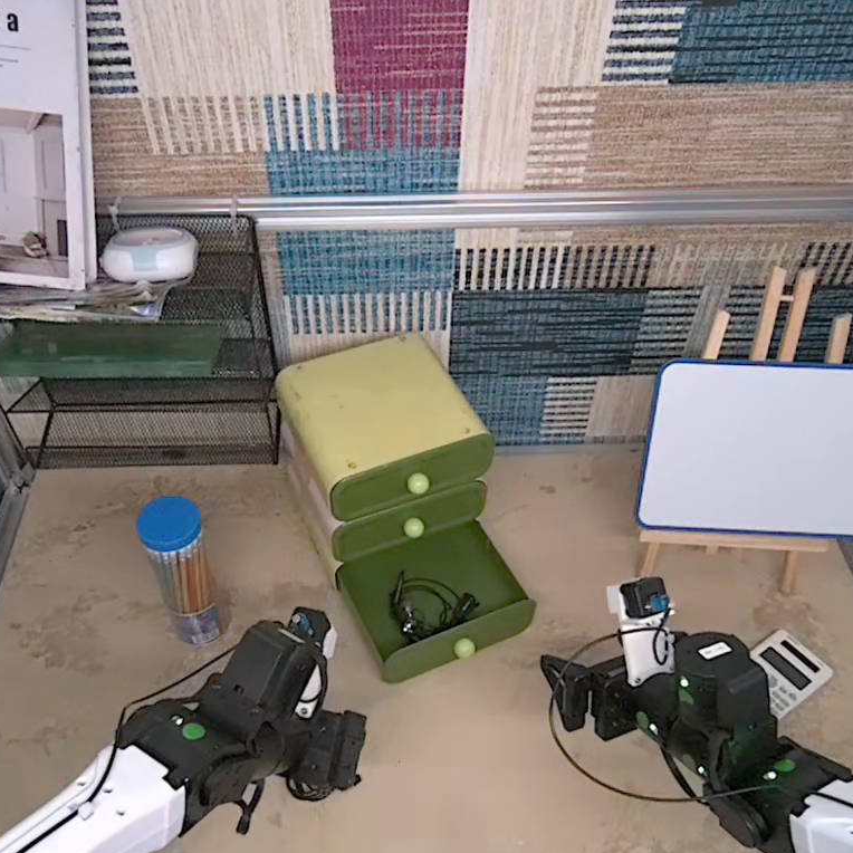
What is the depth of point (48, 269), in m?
0.84
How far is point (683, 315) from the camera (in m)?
1.12
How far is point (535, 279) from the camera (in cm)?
106.5
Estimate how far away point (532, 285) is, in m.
1.07
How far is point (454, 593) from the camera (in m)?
1.06
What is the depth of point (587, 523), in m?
1.17
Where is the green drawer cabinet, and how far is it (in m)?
(391, 460), 0.919 m
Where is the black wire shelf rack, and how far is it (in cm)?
(191, 384), 117.5 cm
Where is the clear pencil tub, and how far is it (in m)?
(170, 527), 0.889 m
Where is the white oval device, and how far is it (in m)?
(143, 252), 0.888 m
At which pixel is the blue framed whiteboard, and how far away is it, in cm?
(730, 446), 98.0 cm
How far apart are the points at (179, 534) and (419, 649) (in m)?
0.29
